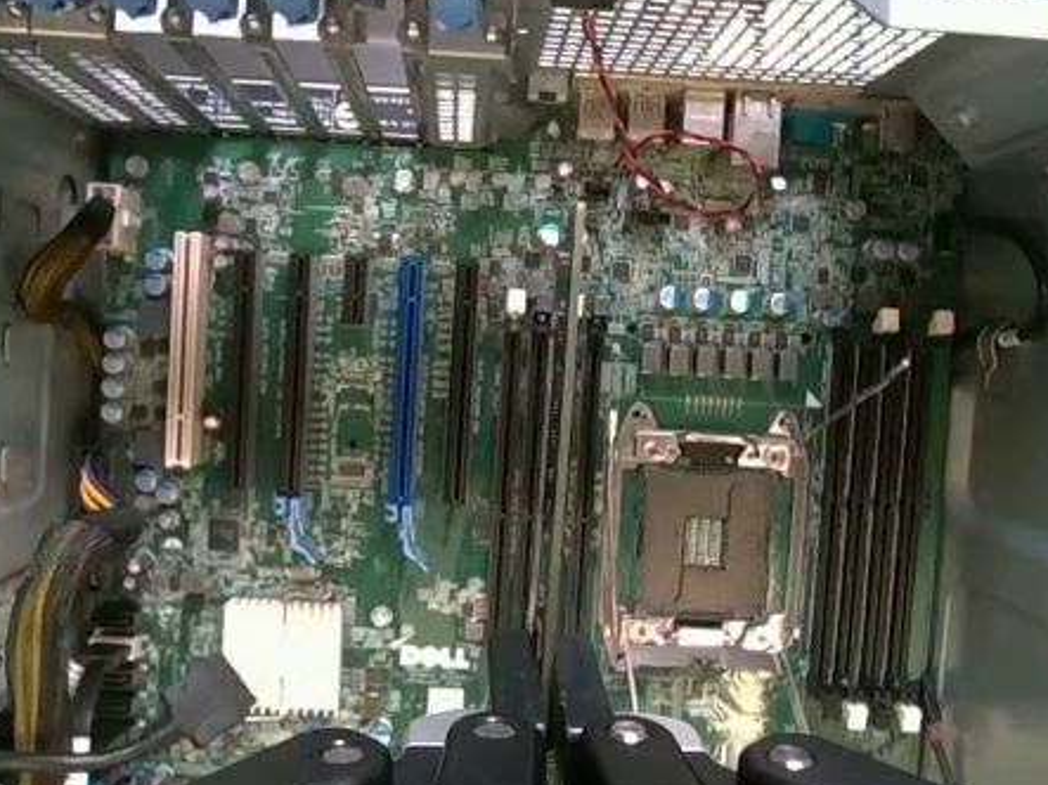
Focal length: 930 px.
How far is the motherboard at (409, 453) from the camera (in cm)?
34.4
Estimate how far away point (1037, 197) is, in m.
0.305
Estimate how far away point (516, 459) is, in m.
0.349
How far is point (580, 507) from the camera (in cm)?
35.1
